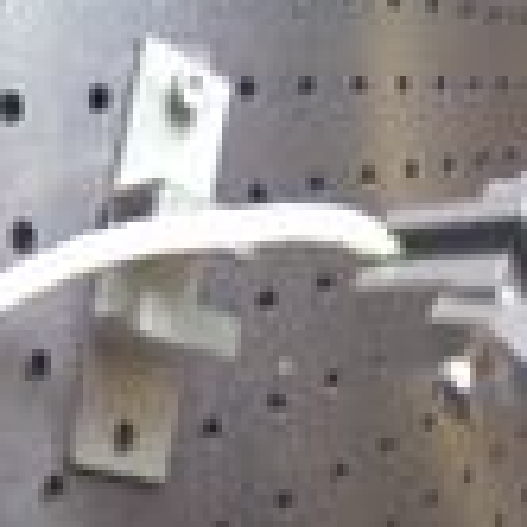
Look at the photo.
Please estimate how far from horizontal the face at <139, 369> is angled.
~2 degrees
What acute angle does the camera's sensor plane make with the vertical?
~52 degrees
